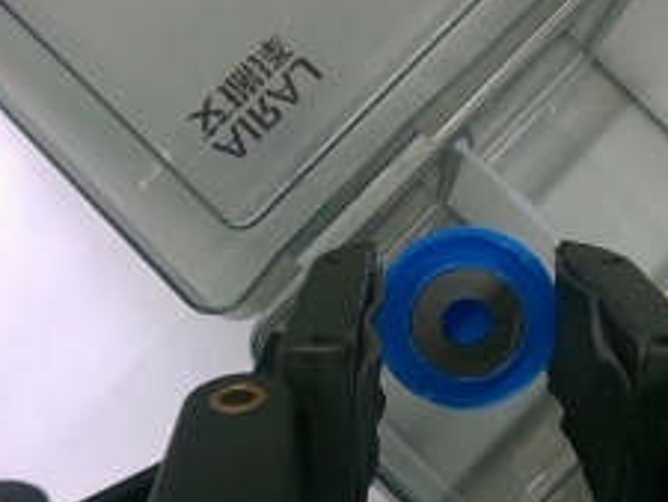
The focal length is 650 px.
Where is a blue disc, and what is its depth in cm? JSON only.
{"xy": [473, 253], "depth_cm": 9.6}
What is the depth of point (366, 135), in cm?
12.6
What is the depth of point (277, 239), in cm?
13.0
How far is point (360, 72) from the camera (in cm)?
13.2
